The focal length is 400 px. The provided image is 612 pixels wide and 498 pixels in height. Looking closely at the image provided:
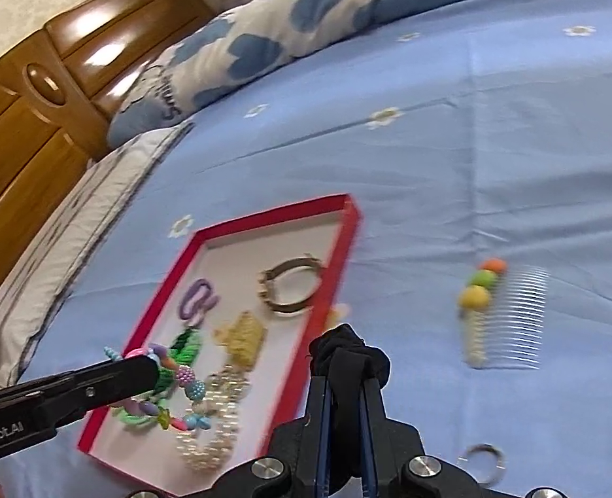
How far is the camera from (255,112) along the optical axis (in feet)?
2.503

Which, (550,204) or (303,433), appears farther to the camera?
(550,204)

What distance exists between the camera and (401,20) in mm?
758

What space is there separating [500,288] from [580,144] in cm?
17.5

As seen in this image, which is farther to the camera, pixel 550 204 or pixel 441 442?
pixel 550 204

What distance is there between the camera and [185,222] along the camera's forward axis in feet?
1.897

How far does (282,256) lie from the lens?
39.4cm

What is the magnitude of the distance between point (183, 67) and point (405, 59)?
2.141 ft

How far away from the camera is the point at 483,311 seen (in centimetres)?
23.4

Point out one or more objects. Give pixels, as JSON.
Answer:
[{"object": "wooden headboard", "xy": [4, 124]}]

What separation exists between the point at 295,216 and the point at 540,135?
0.851 ft

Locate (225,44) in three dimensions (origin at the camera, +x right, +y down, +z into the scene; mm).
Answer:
(-214, -527, 928)

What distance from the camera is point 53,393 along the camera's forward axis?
14.4 cm

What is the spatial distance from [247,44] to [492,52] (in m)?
0.613

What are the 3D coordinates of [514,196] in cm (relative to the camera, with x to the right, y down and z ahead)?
(16.7, -4.5, 29.4)

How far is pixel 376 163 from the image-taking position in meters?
0.427

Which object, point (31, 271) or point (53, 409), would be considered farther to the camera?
point (31, 271)

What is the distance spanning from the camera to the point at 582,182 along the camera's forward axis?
10.48 inches
